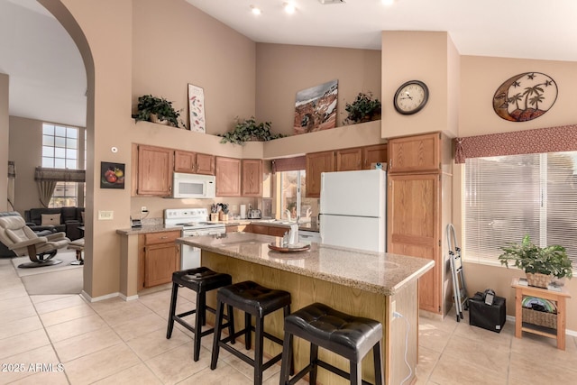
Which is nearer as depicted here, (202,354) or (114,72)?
(202,354)

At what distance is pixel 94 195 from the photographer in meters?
3.62

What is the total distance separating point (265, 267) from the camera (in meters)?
2.42

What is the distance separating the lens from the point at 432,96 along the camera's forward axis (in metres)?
3.26

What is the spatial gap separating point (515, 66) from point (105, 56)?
508 cm

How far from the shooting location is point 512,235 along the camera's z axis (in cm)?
337

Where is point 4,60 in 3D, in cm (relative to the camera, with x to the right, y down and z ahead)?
(-600, -278, 592)

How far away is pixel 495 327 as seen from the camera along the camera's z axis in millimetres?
2936

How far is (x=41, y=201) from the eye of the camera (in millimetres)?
9062

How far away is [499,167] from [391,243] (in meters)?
1.60

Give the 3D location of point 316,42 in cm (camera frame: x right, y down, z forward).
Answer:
(49, -256, 480)

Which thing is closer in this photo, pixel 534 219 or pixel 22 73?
pixel 534 219

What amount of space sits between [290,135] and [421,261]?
3992mm

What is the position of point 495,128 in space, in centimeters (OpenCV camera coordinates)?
(249, -77, 338)

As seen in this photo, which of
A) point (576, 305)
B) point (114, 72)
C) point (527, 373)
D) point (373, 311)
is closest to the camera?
point (373, 311)

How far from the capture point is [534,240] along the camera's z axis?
10.6 ft

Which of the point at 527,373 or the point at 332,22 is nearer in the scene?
the point at 527,373

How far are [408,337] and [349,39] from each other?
4.03 meters

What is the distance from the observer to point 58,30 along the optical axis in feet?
16.4

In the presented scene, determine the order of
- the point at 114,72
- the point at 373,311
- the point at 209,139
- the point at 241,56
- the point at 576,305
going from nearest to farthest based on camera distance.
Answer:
the point at 373,311 < the point at 576,305 < the point at 114,72 < the point at 209,139 < the point at 241,56

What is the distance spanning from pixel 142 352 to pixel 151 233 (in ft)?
5.68

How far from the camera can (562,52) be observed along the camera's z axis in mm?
2857

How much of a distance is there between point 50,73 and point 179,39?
3819mm
